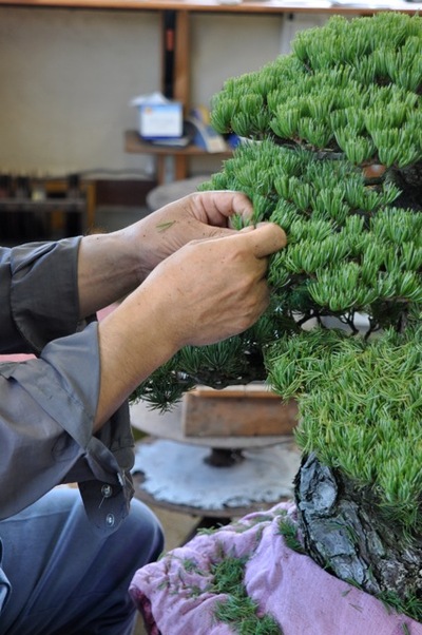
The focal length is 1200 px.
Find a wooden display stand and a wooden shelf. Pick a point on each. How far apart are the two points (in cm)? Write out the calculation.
Wooden display stand: at (236, 412), depth ≈ 227.7 cm
Wooden shelf: at (165, 150), depth ≈ 395.3 cm
Difference across the image ≈ 75.9 cm
Depth difference = 395.3 - 227.7 = 167.6 cm
Total distance = √(difference across the image² + depth difference²) = √(75.9² + 167.6²) = 184.0 cm
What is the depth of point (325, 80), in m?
1.318
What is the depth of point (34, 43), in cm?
407.1
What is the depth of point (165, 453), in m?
2.507
